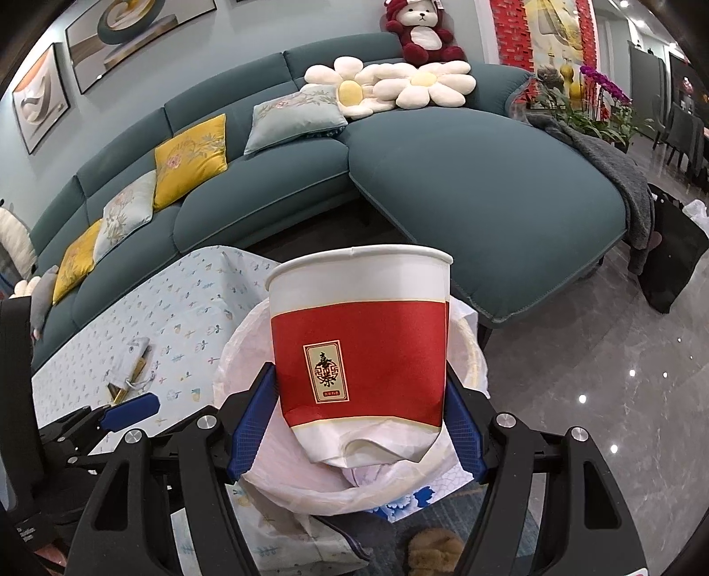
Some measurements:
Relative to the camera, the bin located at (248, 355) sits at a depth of 0.280 meters.
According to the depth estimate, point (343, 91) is 1.077 meters from the camera.
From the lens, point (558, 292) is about 0.415 meters away.
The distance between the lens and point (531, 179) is 0.470 meters.
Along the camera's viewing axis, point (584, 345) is 0.601 meters out.
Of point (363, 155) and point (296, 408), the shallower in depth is point (296, 408).
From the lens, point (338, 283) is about 0.099 meters away.
